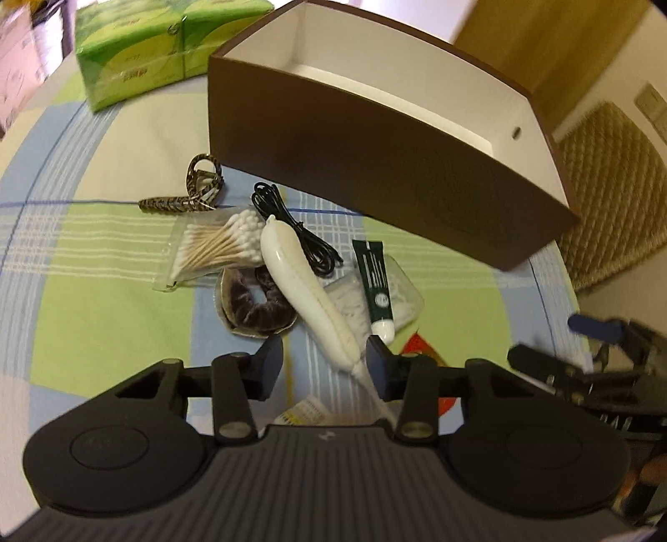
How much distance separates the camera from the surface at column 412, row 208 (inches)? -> 10.5 inches.
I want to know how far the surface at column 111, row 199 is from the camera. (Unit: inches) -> 9.2 inches.
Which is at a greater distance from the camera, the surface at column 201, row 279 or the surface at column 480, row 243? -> The surface at column 480, row 243.
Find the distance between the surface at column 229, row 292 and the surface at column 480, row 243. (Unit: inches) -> 9.2 inches.
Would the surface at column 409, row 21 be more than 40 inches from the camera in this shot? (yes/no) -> No.
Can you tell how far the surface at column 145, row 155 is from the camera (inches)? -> 10.4 inches.
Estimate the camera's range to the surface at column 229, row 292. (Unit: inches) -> 7.5 inches.
